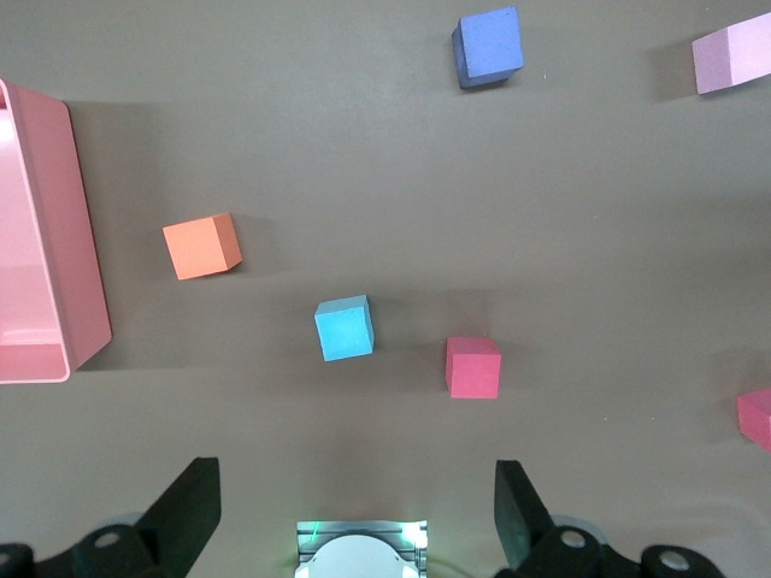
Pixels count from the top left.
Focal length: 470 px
> If this photo were rotated a quarter turn counterclockwise, would the small orange foam cube at <201, 243> end up above or below the red block at <472, 373>?
below
> If you sort the blue block at <343, 322> and the red block at <472, 373> by negative x ascending, which is at index 0, the red block at <472, 373> or the blue block at <343, 322>?
the red block
> If the blue block at <343, 322> were packed so it is in the same image column as the small orange foam cube at <201, 243>, would that mean pushing it right?
no
